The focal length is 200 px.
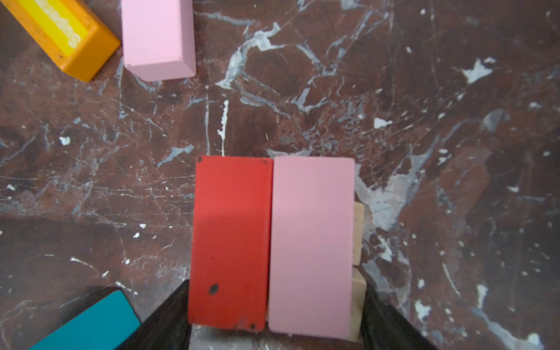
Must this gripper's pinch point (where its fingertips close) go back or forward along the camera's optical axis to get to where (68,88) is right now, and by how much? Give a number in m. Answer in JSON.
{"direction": "forward", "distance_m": 0.018}

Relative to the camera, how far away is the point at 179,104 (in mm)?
107

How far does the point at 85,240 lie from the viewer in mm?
111

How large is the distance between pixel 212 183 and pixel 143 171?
59 mm

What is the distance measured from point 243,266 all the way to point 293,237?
2.1 centimetres

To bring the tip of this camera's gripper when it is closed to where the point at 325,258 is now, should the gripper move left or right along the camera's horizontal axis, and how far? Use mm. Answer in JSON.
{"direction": "right", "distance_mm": 20}

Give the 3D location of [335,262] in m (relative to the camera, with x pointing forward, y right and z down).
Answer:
(0.071, 0.022, 0.029)

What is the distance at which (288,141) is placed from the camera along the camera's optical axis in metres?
0.102

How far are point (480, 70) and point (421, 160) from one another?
0.049 m

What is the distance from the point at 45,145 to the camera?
113 millimetres

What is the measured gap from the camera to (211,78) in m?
0.106

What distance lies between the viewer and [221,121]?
0.105 meters

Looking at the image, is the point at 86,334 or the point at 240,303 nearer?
the point at 240,303

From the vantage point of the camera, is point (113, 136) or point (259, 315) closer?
point (259, 315)

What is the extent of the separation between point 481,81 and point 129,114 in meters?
0.181

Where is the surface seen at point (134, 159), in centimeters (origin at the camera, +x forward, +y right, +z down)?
(10.9, -7.6, -0.9)

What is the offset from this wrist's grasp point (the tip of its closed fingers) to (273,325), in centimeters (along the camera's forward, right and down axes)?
(-2.2, 0.1, 0.1)

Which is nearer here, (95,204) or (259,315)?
(259,315)

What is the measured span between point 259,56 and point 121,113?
8.1 cm

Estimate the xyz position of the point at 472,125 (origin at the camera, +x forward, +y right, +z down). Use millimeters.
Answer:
(95, 96, -23)

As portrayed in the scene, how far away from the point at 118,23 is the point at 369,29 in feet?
0.444

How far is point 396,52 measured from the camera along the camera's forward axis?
0.098 metres

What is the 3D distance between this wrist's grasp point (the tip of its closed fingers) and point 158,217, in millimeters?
69

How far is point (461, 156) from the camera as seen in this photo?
95 millimetres

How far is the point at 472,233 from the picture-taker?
0.095 metres
